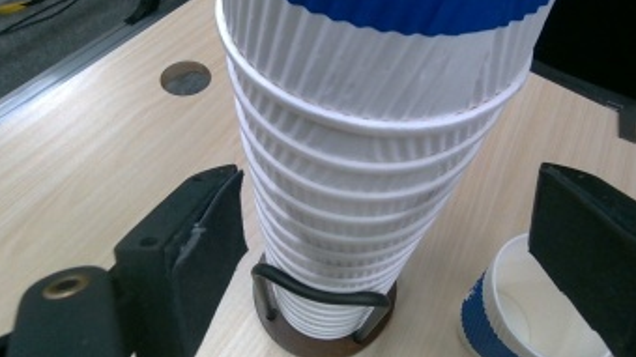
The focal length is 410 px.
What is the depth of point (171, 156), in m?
0.363
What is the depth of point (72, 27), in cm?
132.4
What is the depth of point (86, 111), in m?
0.378
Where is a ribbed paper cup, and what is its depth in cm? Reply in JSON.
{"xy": [378, 62], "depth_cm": 7.9}
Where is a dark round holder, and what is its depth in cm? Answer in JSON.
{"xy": [318, 350], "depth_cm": 28.0}
